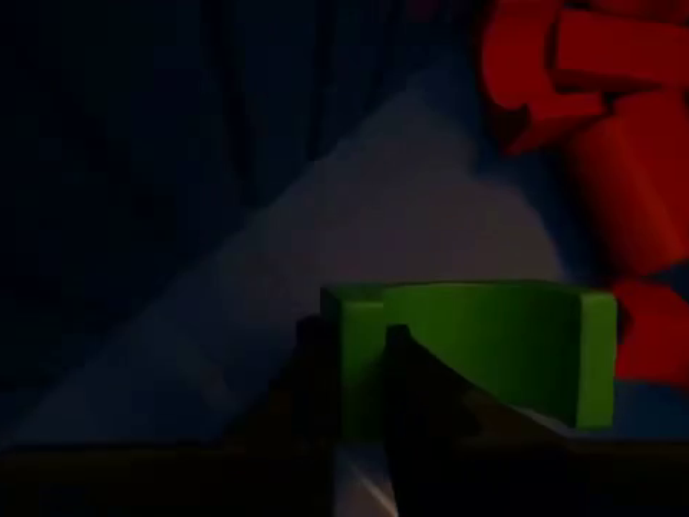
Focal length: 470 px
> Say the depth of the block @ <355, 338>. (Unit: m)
approx. 0.090 metres
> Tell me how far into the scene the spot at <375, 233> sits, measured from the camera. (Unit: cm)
approx. 19.9 centimetres
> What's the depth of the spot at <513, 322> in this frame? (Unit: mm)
approx. 119 millimetres
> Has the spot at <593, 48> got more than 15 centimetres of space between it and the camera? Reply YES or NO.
YES
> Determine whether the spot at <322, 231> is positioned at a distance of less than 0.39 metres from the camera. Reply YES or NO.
YES
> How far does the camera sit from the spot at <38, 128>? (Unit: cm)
approx. 7.7 centimetres
